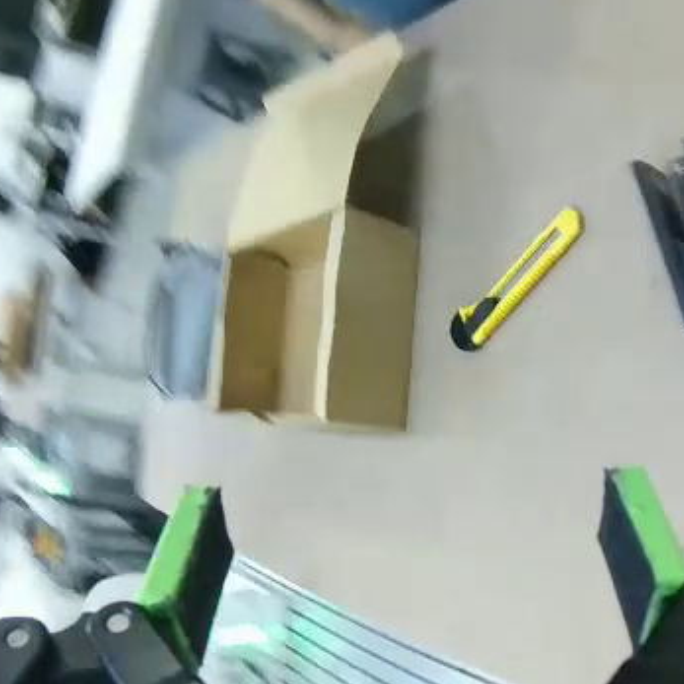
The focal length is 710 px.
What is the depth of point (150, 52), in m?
1.86
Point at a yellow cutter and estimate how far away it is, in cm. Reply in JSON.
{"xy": [474, 324], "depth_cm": 55.6}
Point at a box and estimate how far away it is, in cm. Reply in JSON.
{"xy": [355, 269], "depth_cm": 60.0}
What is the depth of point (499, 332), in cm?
54.3
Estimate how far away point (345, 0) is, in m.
0.80
